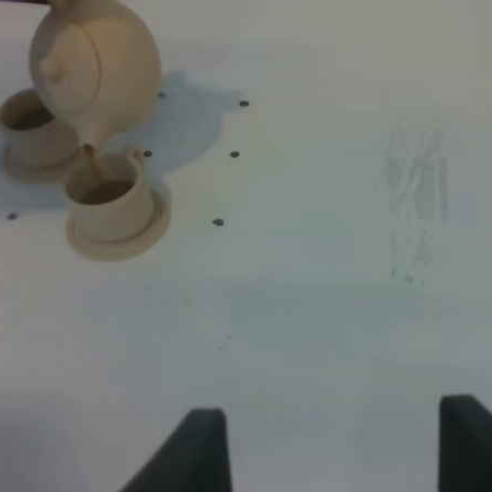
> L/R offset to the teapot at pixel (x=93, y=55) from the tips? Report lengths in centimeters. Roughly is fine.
Left: 12 cm
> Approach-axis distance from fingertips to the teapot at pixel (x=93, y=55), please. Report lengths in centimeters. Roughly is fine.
33 cm
